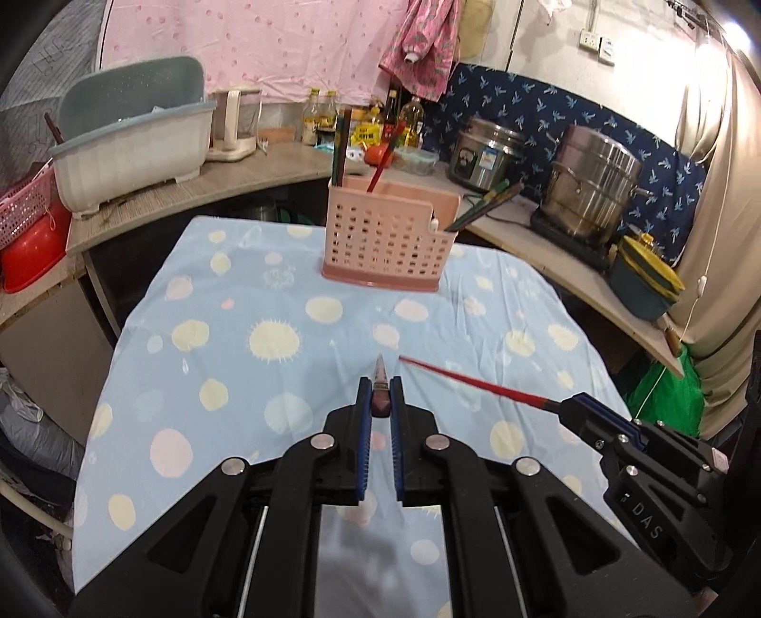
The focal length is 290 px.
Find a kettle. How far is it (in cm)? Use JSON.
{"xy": [228, 142], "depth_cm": 62.8}
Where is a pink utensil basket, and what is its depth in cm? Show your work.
Position in the image: (379, 239)
Edge pixels: (326, 225), (453, 243)
Apparent size = √((453 - 326)² + (243 - 225)²) = 128 px
True size ≈ 18.2 cm
Distance = focal length × true size / apparent size = 290 × 18.2 / 128 = 41.2 cm
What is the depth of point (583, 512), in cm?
3.9
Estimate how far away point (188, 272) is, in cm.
37.6
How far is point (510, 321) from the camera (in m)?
0.440
